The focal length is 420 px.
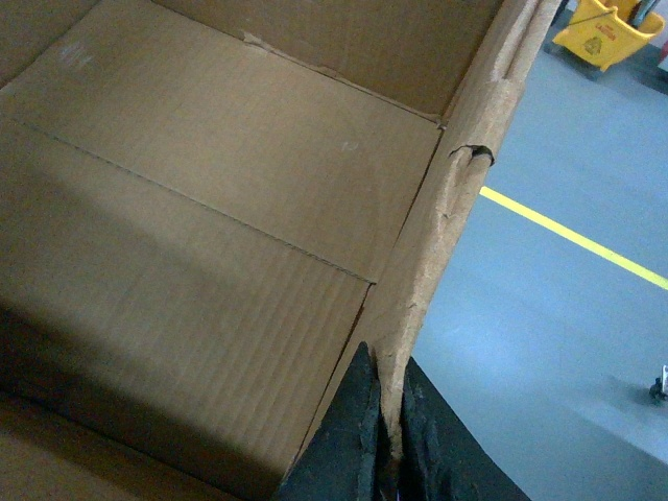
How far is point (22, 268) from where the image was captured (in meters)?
0.253

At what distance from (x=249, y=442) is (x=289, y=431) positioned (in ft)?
0.074

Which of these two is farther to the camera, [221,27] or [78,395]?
[221,27]

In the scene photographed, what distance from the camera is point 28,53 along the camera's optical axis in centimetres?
30.1

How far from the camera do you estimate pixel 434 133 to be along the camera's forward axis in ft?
1.045

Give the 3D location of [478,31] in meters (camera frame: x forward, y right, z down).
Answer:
(0.246, 0.081, -0.135)

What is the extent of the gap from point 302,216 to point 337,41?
0.133m

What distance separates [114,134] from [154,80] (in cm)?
5.5

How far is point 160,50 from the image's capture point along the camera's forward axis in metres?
0.326

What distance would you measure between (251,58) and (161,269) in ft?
0.606

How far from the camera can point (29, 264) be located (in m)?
0.254

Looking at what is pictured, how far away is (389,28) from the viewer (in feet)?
0.905

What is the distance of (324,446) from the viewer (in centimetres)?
6.6

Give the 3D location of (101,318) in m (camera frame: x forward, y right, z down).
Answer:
(0.249, -0.143, 0.036)

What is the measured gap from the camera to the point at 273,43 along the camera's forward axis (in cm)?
32.9

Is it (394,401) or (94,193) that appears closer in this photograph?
(394,401)

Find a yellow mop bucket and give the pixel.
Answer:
(605,32)
